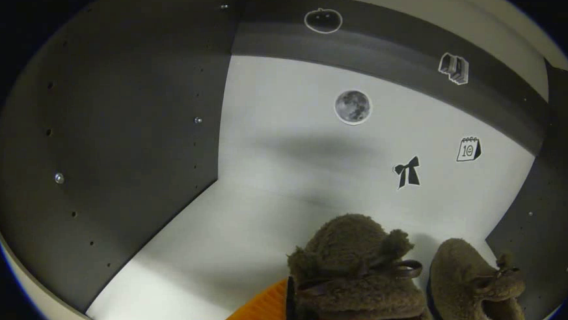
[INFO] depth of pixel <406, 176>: 23.0 cm.
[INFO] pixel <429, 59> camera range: 16.4 cm.
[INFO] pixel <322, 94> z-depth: 22.5 cm.
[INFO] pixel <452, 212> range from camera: 22.4 cm.
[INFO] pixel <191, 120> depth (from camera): 20.2 cm.
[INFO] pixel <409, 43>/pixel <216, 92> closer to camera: Pixel <409, 43>.
